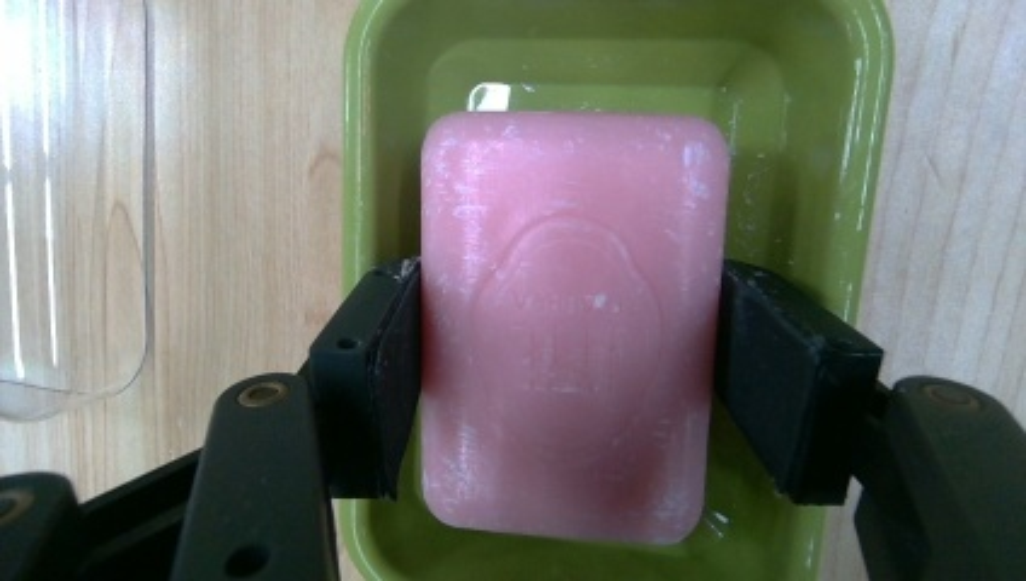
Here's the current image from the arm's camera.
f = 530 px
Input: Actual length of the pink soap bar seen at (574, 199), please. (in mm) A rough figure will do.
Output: 64 millimetres
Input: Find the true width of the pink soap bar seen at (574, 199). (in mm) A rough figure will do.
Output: 43 millimetres
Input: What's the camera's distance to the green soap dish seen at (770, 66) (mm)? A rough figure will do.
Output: 97 millimetres
